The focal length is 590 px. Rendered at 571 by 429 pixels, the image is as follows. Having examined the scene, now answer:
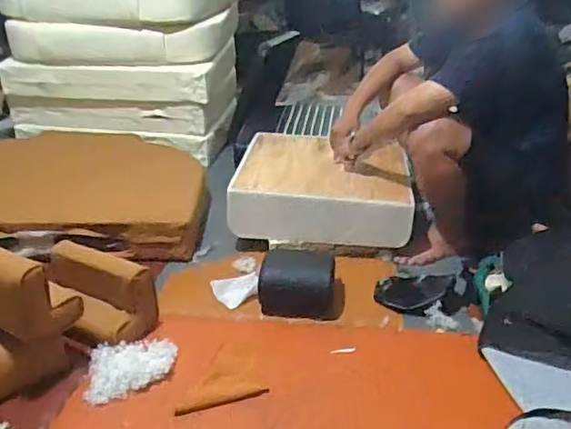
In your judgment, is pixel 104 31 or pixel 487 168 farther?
pixel 104 31

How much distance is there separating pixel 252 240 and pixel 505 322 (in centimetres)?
73.6

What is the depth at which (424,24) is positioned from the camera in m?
2.003

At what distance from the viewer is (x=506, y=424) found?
1112mm

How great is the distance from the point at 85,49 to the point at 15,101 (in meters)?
0.377

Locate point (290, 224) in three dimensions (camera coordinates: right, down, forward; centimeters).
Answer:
(1.4, 2.7, 167.8)

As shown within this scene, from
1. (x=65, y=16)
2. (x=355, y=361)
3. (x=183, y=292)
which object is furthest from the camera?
(x=65, y=16)

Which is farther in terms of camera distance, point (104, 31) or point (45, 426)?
point (104, 31)

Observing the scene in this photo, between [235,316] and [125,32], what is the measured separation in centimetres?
133.6

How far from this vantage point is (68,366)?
1.252 m

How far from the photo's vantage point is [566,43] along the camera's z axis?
2478 millimetres

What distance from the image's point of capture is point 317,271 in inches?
58.44

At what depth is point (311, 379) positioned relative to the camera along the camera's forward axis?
124.0 cm

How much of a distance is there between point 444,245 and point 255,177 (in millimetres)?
576

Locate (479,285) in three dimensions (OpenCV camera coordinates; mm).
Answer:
(500, 184, 1520)

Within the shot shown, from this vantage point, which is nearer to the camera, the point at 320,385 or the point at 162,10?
the point at 320,385

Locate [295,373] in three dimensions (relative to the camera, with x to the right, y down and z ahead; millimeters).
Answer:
(22, 336, 1249)

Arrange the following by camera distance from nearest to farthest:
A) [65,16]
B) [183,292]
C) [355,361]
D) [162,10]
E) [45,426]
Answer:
[45,426] < [355,361] < [183,292] < [162,10] < [65,16]

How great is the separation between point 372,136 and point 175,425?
937 millimetres

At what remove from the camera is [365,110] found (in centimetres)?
188.4

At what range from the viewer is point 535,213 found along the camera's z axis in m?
1.590

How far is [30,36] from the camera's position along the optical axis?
228.3 centimetres

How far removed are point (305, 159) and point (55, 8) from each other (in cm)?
132.9
